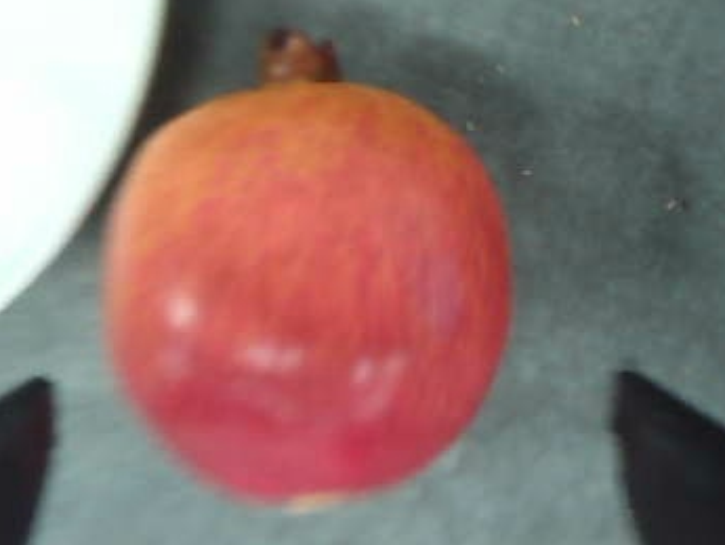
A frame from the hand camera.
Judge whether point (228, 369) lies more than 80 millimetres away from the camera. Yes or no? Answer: Yes
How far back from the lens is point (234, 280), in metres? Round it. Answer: 0.15 metres or so.
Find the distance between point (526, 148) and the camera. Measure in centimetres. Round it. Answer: Estimated at 21 centimetres.
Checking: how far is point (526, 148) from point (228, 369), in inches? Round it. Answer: Roughly 4 inches in a straight line.
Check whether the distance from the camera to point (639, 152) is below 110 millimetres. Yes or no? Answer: No
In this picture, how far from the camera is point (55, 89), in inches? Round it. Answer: Roughly 9 inches.
